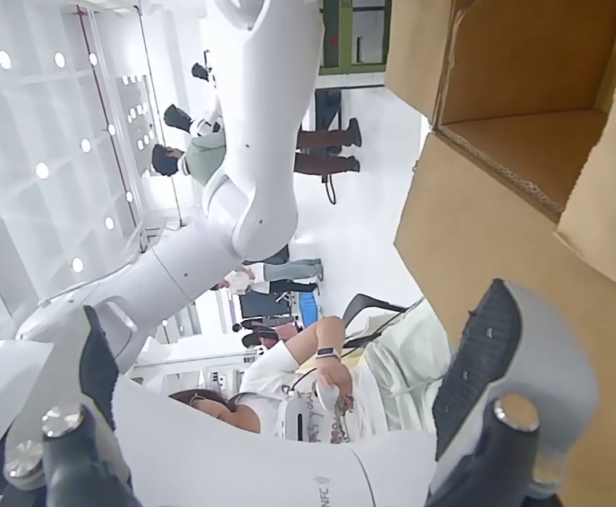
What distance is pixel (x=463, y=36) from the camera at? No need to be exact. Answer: 31 cm.
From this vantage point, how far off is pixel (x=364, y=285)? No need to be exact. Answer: 303 cm.
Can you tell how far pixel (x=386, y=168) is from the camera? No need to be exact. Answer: 252 cm.
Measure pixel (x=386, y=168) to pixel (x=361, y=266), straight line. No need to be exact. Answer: 88 cm.
